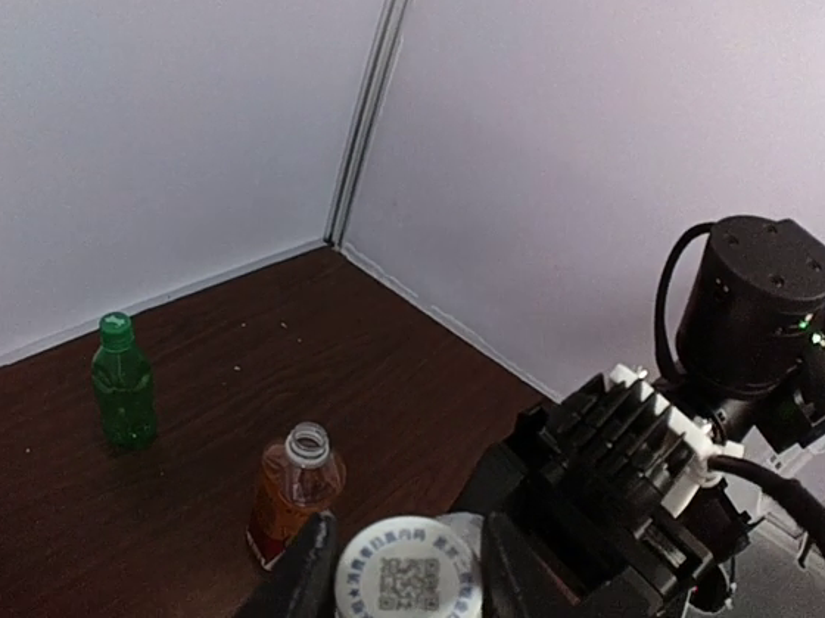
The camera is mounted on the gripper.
1. If this shot were printed on clear film and looked at from the back, would the bottle @ (121, 374) appear on the right or left of the white cap @ (407, 567)?
Right.
2. If I want a cropped picture showing the white cap @ (407, 567) without the bottle @ (121, 374), should I cut from the right or left side?
Left.
